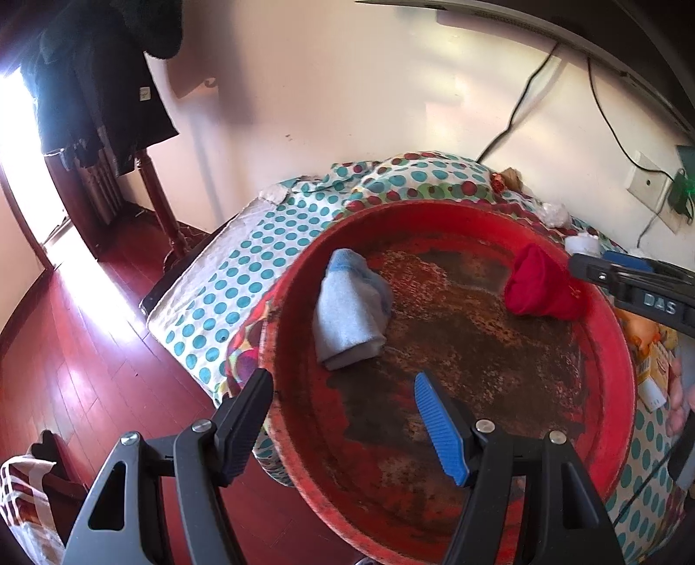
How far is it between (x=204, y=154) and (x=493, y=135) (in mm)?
898

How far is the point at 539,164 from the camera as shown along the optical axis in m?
0.331

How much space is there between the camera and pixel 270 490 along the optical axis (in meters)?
0.600

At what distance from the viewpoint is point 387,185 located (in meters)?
0.339

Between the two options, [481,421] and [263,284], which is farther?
[263,284]

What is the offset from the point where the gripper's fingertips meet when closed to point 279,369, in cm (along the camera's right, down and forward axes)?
(-3.7, 0.5, 1.8)

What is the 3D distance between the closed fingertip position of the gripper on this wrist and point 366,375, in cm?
5.6

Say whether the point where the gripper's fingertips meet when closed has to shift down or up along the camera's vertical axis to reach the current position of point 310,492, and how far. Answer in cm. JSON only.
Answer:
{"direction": "down", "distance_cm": 5.5}

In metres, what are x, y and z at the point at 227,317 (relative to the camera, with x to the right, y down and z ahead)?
(-0.184, 0.026, 0.397)

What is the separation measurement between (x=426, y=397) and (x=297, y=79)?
2.114 ft

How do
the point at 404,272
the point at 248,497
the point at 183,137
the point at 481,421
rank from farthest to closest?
the point at 183,137 > the point at 248,497 > the point at 404,272 > the point at 481,421

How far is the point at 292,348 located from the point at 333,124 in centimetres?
52.5

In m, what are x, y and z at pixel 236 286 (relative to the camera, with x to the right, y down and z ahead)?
(-0.187, -0.025, 0.439)

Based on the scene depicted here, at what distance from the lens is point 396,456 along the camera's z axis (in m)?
0.144

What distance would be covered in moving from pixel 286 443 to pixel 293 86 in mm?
656

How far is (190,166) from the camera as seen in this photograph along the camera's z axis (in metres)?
0.845

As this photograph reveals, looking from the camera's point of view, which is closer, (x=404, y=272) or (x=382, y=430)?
(x=382, y=430)

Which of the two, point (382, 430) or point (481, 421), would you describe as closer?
point (481, 421)

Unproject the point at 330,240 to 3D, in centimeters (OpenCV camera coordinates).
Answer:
(-1.1, -5.0, 22.1)

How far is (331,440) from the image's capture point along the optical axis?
0.152 meters

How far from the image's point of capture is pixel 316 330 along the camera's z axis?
176mm

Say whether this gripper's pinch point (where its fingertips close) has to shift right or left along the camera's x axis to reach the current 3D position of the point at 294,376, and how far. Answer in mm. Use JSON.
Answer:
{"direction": "left", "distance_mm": 31}

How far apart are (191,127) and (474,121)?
89.3 centimetres

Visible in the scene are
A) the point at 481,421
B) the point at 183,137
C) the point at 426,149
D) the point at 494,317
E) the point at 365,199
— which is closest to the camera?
the point at 481,421

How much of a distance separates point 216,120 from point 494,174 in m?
0.782

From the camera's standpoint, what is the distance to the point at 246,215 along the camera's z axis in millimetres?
579

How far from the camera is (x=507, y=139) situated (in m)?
0.336
